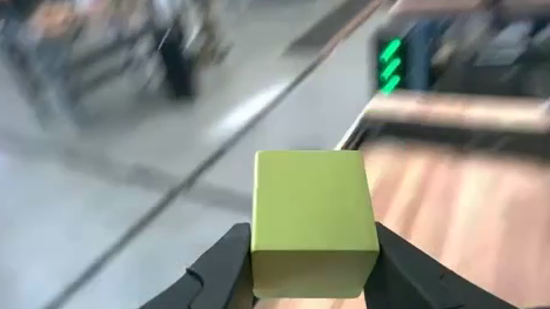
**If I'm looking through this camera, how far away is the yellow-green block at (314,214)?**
Close to 93 mm.

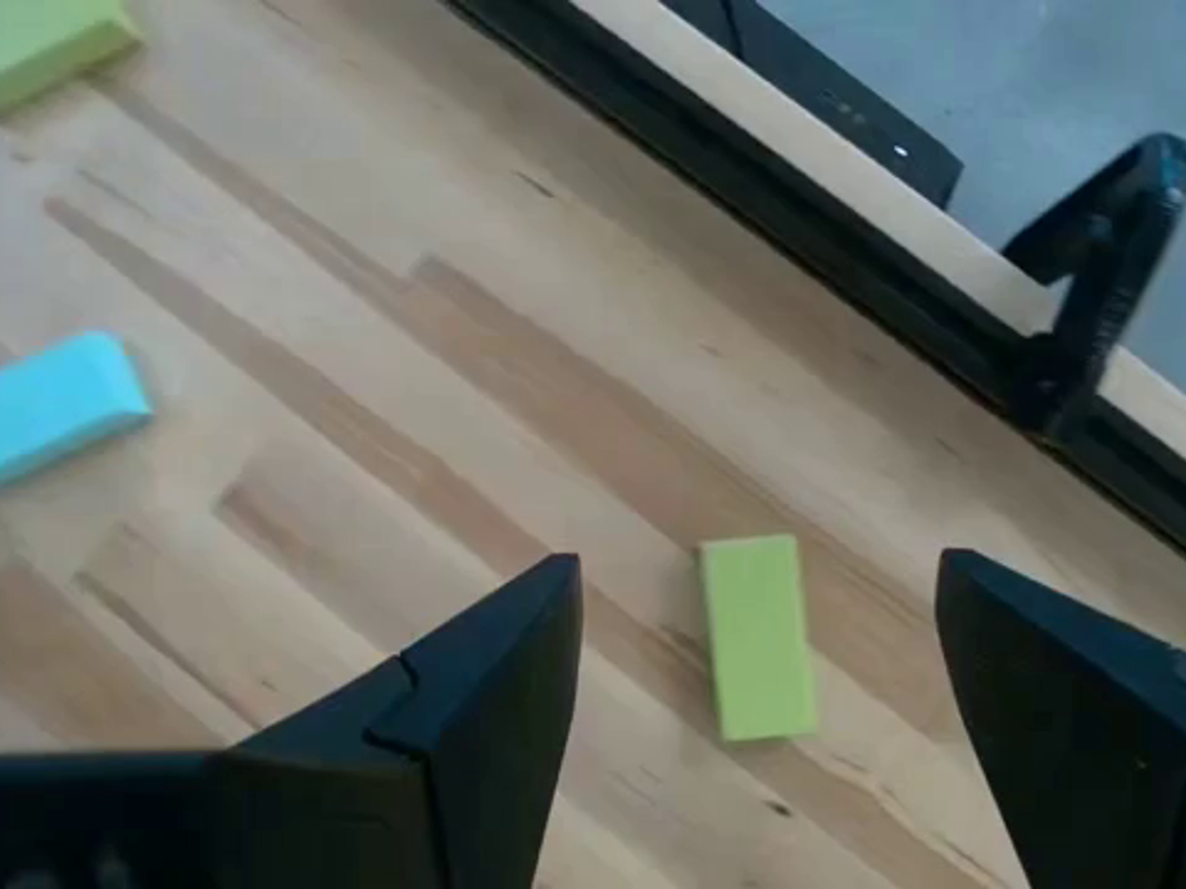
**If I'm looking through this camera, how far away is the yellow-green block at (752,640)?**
Close to 252 mm.

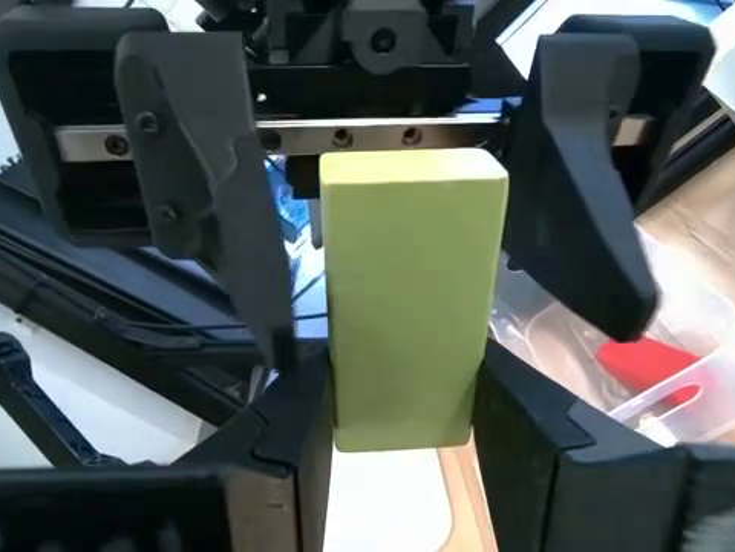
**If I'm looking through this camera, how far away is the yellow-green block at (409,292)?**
Close to 88 mm.

